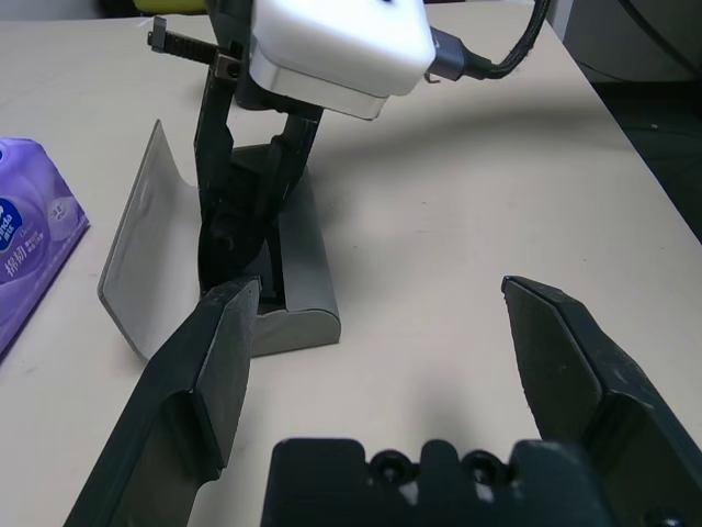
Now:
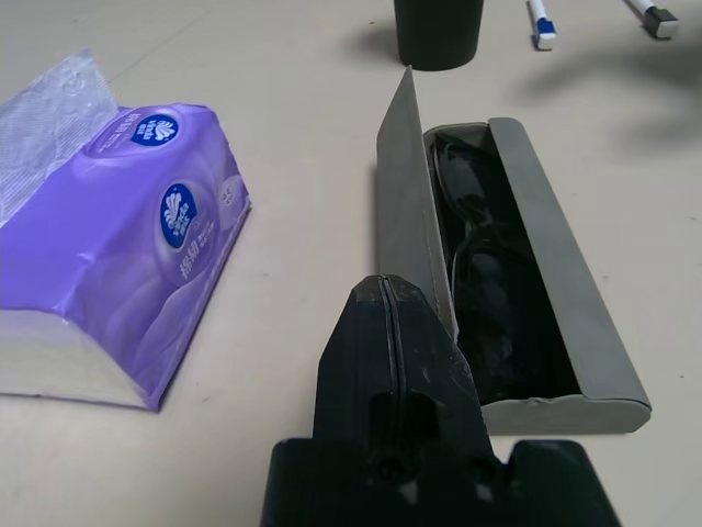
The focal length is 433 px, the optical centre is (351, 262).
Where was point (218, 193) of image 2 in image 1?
[47, 209]
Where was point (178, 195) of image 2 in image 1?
[1, 208]
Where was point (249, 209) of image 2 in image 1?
[87, 226]
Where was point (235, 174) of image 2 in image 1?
[67, 195]
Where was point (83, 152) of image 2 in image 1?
out of view
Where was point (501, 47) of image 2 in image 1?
hidden
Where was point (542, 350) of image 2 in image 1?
[271, 288]
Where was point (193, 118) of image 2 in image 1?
[17, 148]
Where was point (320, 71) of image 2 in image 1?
[168, 114]
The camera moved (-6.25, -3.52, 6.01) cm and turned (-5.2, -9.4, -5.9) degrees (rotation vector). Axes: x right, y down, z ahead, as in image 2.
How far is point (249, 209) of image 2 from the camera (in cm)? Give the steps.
Match in image 1: (87, 226)
Lens distortion: small
Without the rotation = (87, 226) rotated by (5.2, 9.4, 5.9) degrees = (180, 169)
Disparity in x = 180 - 249 = -69 px
Pixels from centre = 180 - 351 = -171 px
Depth = (focal length × move right - pixels from centre × move ahead) / disparity = (433 × (-6.25) - (-171) × 6.01) / (-69) = (-2706.25 - (-1027.71)) / (-69) = -1678.54 / (-69) = 24.3 cm
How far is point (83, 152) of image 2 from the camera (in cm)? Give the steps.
Match in image 1: out of view, so can't triangulate
Depth ≈ 16.9 cm
